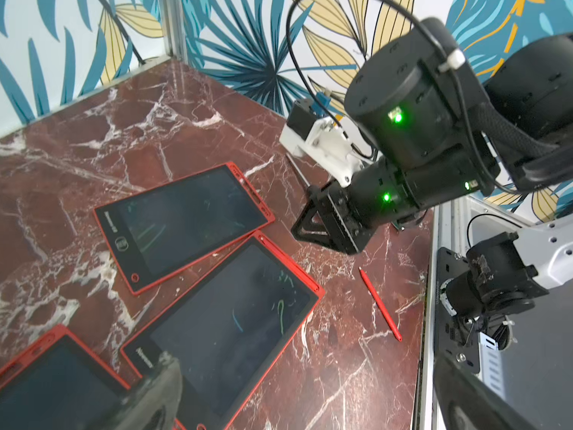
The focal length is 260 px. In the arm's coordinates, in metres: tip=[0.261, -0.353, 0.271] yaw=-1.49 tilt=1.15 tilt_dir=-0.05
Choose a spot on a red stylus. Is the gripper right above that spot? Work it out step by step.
Red stylus: at (371, 289)
Where the gripper would land: (245, 408)
Error right in the image ≈ 0.183 m
Error up in the image ≈ 0.151 m
Image right, in the arm's axes = (cos(yaw), sin(yaw)) = (cos(-1.49), sin(-1.49)) = (0.081, -0.997)
Image up, in the arm's axes = (-sin(yaw), cos(yaw)) = (0.997, 0.081)
Move = error right × image right + error up × image up = 0.183 × (0.081, -0.997) + 0.151 × (0.997, 0.081) = (0.165, -0.170) m
Goal = tip + move = (0.261, -0.353) + (0.165, -0.170) = (0.426, -0.523) m
Distance to move = √(0.165² + (-0.170)²) = 0.237 m
Lined up (within 0.02 m)? 0.237 ≥ 0.02, so no
